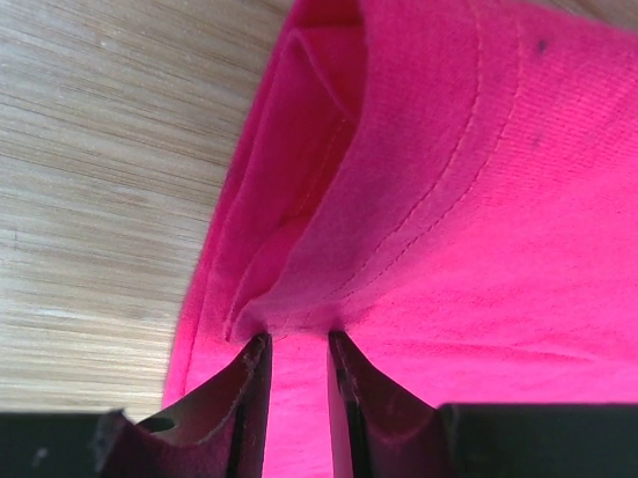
(1) What is the separation between the fingertips and the cloth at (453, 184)? Roughly is fine.
Solution: The cloth sits 7 centimetres from the gripper's fingertips.
